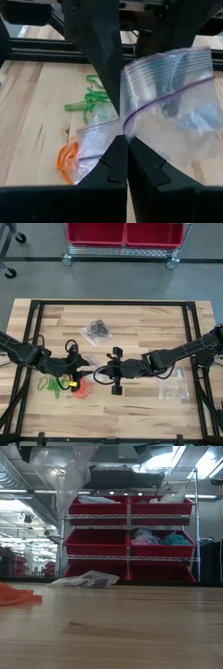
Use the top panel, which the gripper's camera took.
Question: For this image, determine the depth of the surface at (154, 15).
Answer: It's 0.160 m away.

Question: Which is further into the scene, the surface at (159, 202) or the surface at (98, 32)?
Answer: The farther one is the surface at (98, 32).

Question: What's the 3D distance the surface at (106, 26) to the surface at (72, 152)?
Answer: About 0.266 m.

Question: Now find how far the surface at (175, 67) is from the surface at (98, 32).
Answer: About 0.048 m apart.

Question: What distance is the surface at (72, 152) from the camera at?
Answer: It's roughly 0.344 m from the lens.

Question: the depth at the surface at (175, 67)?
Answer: About 0.117 m from the camera.

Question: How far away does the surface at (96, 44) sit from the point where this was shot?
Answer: Looks like 0.121 m.

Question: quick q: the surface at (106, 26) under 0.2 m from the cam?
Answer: Yes

